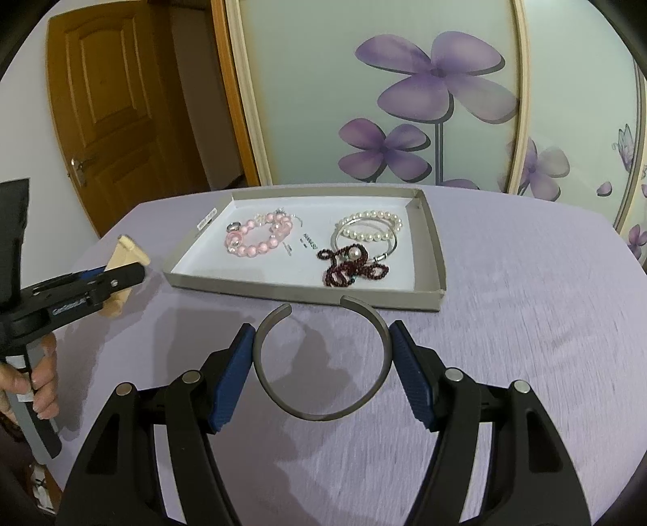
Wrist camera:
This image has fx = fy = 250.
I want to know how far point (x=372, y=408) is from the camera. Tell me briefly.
Looks like 14.6 cm.
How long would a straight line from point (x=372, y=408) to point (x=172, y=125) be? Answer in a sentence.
I'd say 191.2 cm.
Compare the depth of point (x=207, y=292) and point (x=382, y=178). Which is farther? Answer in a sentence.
Point (x=382, y=178) is more distant.
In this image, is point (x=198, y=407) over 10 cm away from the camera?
No
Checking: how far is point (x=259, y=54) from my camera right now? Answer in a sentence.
It's 51.0 cm away.
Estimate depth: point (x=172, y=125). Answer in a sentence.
I'd say 131.3 cm.
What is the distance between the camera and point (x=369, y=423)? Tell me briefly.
Roughly 13.8 cm.
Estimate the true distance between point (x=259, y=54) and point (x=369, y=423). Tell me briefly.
Straight line: 82.3 cm.
